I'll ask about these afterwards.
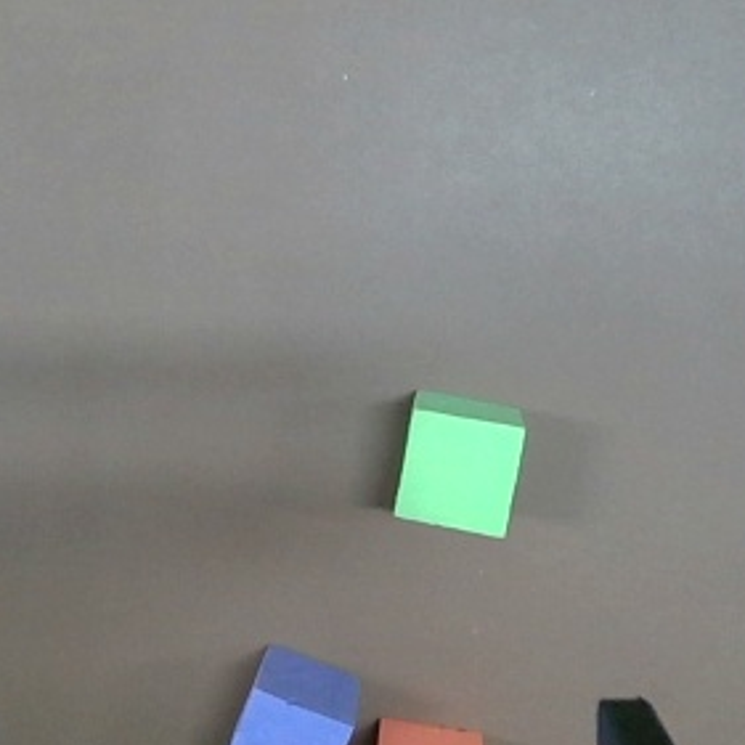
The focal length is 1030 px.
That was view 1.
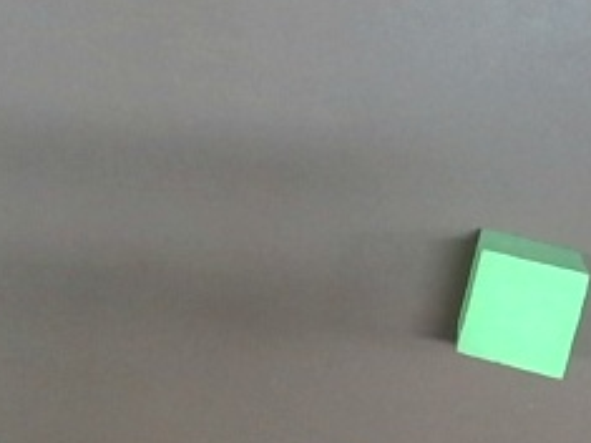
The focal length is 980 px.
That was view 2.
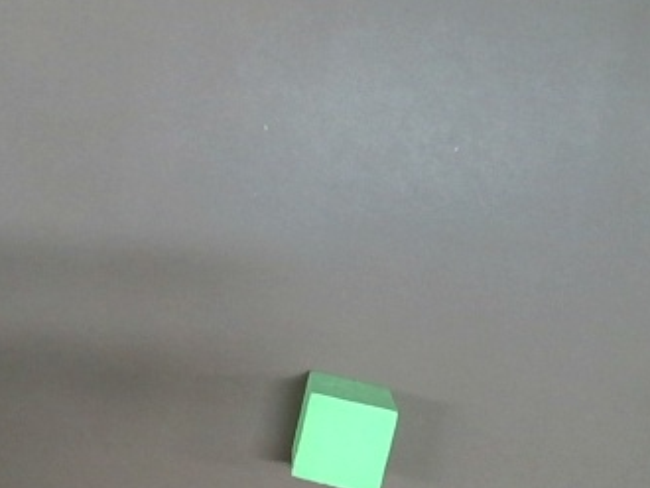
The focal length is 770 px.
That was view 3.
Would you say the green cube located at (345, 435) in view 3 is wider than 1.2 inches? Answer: yep
